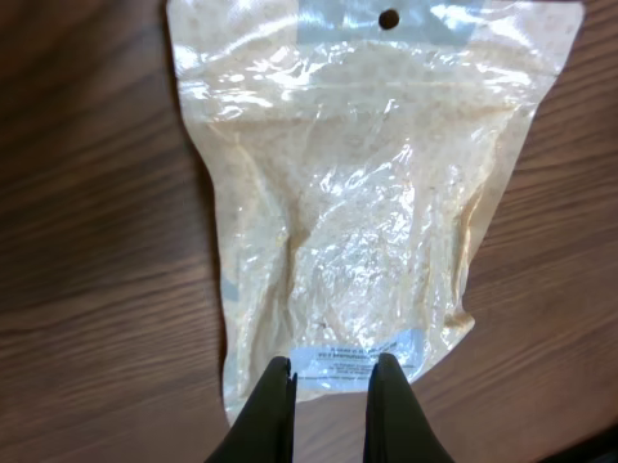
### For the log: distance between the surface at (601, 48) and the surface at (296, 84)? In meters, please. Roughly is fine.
0.17 m

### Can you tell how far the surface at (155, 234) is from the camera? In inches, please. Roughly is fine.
7 in

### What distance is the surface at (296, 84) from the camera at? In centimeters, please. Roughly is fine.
16 cm

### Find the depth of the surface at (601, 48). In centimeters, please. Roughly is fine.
22 cm

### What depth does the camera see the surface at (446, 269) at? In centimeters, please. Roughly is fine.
22 cm

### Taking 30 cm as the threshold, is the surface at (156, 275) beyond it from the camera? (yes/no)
No

